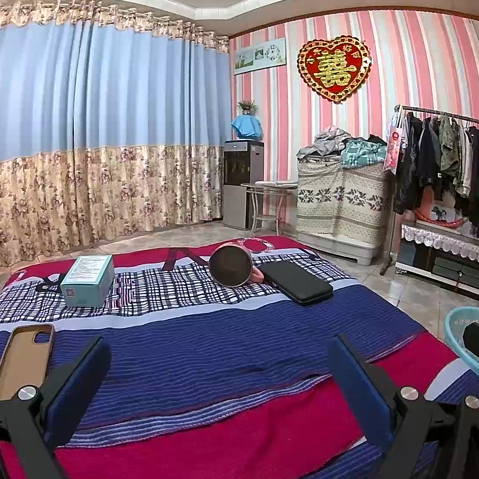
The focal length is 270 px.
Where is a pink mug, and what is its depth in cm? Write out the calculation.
Pixel: (232, 266)
Opposite edges: (231, 242), (238, 286)
Size in the image = √((238 − 231)² + (286 − 242)²) = 45 px
Physical size ≈ 8.0 cm
Depth = focal length × physical size / size in the image = 270 × 8.0 / 45 = 48.0 cm
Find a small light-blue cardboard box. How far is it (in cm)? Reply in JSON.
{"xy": [88, 279], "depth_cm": 38.9}
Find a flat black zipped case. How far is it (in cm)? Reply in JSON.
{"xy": [297, 281], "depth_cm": 46.0}
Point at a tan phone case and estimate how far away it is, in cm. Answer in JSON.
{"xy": [22, 362], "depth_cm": 25.1}
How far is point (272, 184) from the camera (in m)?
2.479
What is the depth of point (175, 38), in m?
2.114
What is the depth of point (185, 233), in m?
2.768
